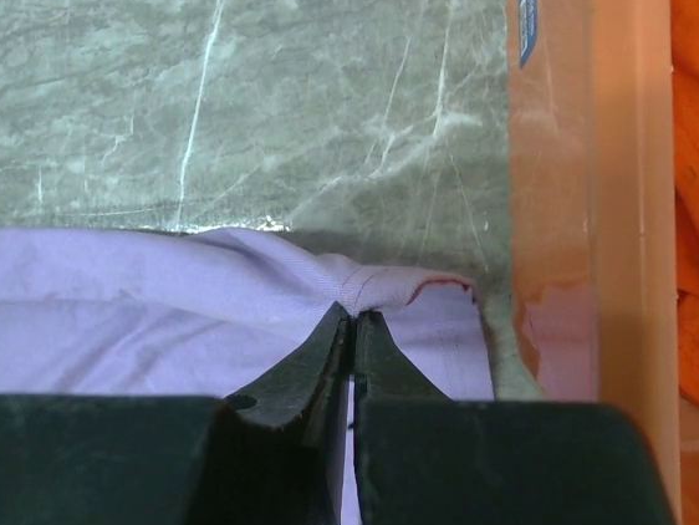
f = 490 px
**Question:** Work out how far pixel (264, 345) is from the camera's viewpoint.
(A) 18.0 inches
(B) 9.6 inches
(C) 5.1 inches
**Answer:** (B)

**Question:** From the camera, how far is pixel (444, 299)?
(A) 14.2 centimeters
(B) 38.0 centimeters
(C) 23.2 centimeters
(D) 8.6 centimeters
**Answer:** (C)

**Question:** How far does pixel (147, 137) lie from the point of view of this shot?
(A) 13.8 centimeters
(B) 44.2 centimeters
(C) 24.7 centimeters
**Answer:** (C)

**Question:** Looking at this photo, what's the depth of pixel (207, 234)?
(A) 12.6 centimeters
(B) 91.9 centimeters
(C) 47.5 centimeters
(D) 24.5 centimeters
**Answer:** (D)

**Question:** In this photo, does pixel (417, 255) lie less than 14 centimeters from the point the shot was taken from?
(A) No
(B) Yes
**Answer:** (A)

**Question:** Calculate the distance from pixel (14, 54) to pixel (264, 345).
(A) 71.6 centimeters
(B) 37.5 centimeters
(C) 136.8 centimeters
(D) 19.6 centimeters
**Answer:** (D)

